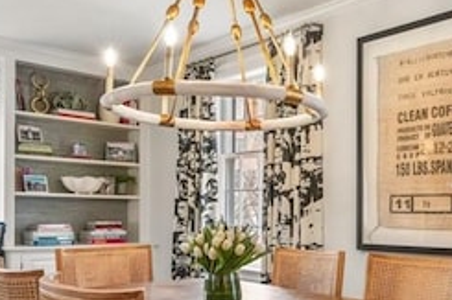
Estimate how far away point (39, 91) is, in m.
4.93
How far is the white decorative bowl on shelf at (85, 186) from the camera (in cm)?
514.6
